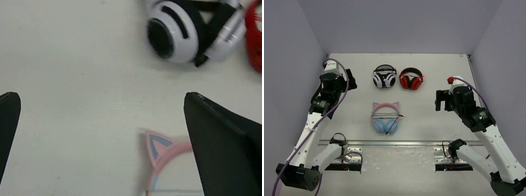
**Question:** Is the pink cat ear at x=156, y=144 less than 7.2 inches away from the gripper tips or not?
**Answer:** no

